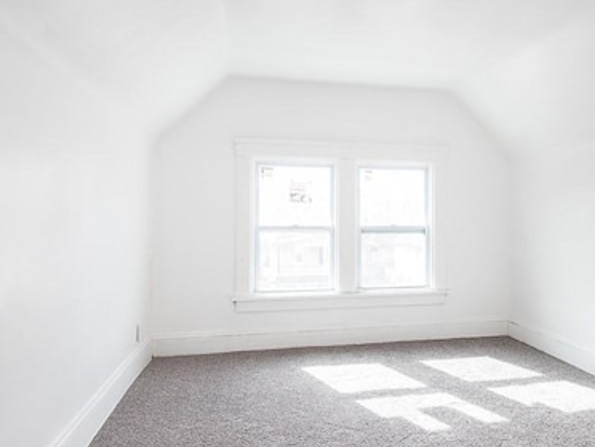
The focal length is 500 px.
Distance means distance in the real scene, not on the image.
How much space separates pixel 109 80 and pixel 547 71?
278 centimetres

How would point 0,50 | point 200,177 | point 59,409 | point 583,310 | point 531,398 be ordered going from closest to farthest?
1. point 0,50
2. point 59,409
3. point 531,398
4. point 583,310
5. point 200,177

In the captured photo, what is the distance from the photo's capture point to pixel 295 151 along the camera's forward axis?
14.8ft

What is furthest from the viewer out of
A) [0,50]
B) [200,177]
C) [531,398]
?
[200,177]

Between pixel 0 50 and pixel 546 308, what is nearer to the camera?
pixel 0 50

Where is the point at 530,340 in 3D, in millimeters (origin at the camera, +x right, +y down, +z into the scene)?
(2112, 1061, 4303)

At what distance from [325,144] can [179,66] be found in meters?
1.60

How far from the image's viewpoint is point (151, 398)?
338 cm

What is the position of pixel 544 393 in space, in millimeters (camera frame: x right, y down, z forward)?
(1637, 1125, 3131)

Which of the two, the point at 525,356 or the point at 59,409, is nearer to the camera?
the point at 59,409

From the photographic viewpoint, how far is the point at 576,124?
11.2ft

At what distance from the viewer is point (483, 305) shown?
472cm

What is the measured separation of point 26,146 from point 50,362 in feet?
2.99

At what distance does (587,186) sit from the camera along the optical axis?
11.6 ft

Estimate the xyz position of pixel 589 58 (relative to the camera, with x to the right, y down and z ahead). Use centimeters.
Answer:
(181, -102, 288)

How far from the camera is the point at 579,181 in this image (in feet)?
11.9

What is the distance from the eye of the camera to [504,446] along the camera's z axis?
2.42 metres

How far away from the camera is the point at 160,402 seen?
129 inches

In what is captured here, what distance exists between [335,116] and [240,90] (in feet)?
2.80

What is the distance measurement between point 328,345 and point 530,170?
244 centimetres

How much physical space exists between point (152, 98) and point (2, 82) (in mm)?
1664

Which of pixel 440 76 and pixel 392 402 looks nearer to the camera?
pixel 392 402

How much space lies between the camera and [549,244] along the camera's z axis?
4.07 m
